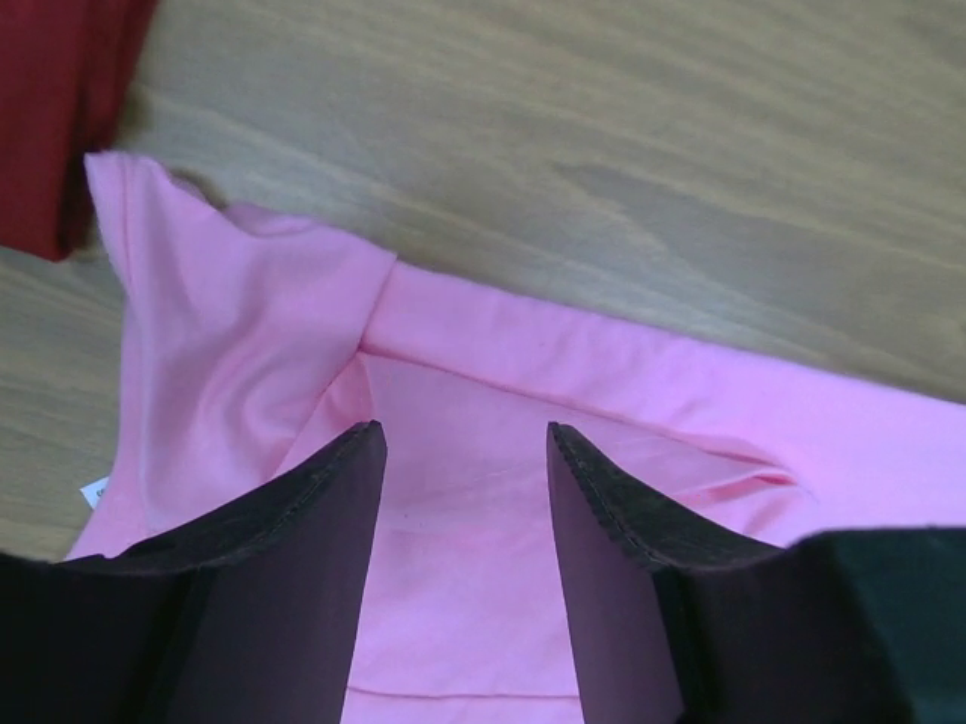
If this photo were rotated a quarter turn clockwise, which part would the white label at (92, 490) end up in, top or bottom? -> top
Say someone nudges the pink cloth at (276, 331) straight toward the middle of the picture. Would it slide left or right? -> right
If the image were mistakenly rotated 180 degrees, which side of centre would the white label at (92, 490) land on, right or left? -> right
